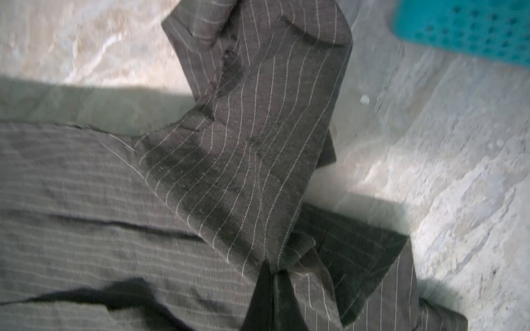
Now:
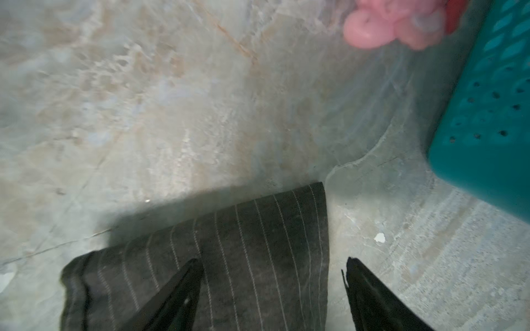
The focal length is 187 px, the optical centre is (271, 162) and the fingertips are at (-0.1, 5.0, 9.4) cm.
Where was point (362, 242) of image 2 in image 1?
[350, 104]
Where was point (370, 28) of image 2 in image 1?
out of view
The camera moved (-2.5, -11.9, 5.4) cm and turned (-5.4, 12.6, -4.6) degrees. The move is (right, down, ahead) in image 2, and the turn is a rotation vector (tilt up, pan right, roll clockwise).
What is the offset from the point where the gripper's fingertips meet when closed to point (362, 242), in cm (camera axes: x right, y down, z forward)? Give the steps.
Match in image 1: (350, 104)
Lens distortion: small
Without the rotation = (350, 104) rotated by (5.4, -12.6, 4.6) degrees = (311, 93)
Disparity in y = 93 − 242 = -149 px
Pixels from centre = 93 − 162 = -69 px
Depth = (focal length × move down − pixels from centre × move ahead) ÷ disparity = (187 × (-11.9) − (-69) × 5.4) ÷ (-149) = (-2225.3 − (-372.6)) ÷ (-149) = -1852.7 ÷ (-149) = 12.4 cm
Right of the camera ≈ 6.1 cm
Down from the camera ≈ 5.0 cm
From the fingertips = (right, down, depth) − fingertips = (6.1, 5.0, 12.4) − (-0.1, 5.0, 9.4) = (6.2, 0.0, 3.0) cm
Between the fingers? no
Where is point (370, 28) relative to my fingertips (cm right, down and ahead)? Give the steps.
Match in image 1: out of view, so can't triangulate
Estimated depth ≈ 9.1 cm
Right of the camera ≈ 4.9 cm
Down from the camera ≈ -6.2 cm
From the fingertips = (right, down, depth) − fingertips = (4.9, -6.2, 9.1) − (-0.1, 5.0, 9.4) = (5.0, -11.2, -0.3) cm
Between the fingers? no
